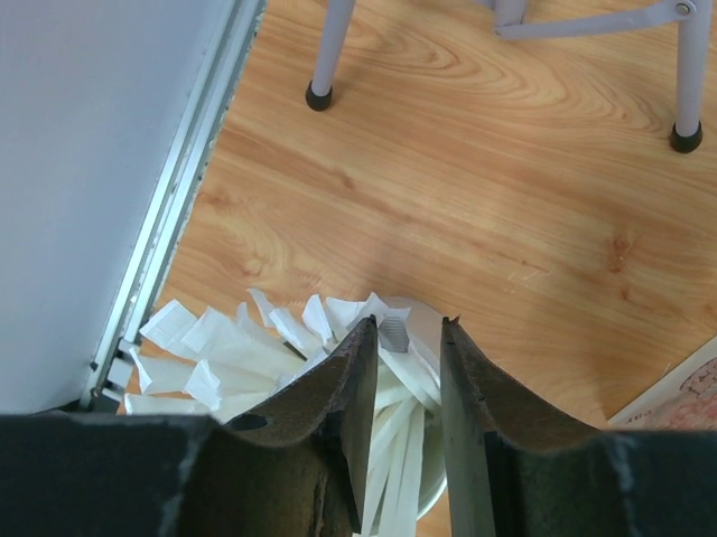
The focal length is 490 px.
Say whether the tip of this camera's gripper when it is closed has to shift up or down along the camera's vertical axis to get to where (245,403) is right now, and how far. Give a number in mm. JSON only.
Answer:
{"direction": "down", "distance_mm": 32}

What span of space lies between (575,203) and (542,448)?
32.2cm

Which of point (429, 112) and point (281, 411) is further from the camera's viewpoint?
point (429, 112)

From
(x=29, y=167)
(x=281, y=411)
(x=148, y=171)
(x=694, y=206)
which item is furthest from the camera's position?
(x=148, y=171)

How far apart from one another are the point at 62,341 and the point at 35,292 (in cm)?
6.6

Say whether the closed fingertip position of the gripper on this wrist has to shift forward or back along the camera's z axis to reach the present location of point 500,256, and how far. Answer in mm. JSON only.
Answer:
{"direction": "forward", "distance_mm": 207}

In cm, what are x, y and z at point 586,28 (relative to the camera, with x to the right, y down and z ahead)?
(12.2, -12.9, 24.7)

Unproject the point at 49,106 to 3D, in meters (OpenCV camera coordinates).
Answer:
(-0.204, -0.108, 0.346)

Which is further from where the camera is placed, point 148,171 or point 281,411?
point 148,171

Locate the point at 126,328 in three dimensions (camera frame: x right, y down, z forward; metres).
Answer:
(-0.207, 0.054, 0.459)

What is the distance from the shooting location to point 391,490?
0.717ft

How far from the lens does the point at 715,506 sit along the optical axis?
0.03 metres

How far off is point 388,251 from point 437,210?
0.05 meters

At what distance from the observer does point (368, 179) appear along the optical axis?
378mm

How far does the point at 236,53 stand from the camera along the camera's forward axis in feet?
1.38

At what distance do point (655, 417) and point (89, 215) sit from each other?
452 millimetres

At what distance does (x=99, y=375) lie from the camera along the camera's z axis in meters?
0.49

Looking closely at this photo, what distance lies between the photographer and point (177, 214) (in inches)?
17.12

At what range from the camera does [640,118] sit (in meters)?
0.33

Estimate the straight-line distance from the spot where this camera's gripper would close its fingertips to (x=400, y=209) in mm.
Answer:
234

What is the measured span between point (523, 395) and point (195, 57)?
45.4cm

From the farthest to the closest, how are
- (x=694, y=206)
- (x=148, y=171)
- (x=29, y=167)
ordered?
(x=148, y=171)
(x=29, y=167)
(x=694, y=206)

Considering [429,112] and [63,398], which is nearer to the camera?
[429,112]

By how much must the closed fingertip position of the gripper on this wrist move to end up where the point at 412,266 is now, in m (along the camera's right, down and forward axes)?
(0.027, -0.020, 0.222)

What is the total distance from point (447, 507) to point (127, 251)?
0.36 meters

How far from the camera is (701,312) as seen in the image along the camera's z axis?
0.32m

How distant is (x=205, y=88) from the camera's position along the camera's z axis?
45.9 cm
